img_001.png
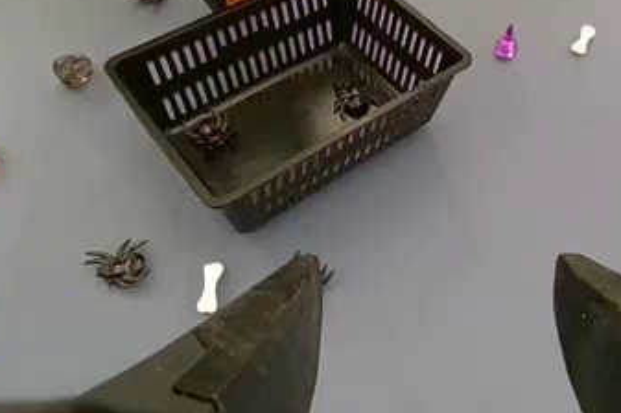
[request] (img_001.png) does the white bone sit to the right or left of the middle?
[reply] Left
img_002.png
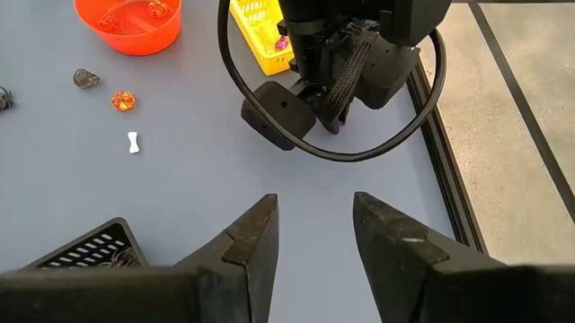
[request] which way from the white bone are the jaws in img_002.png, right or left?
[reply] Right
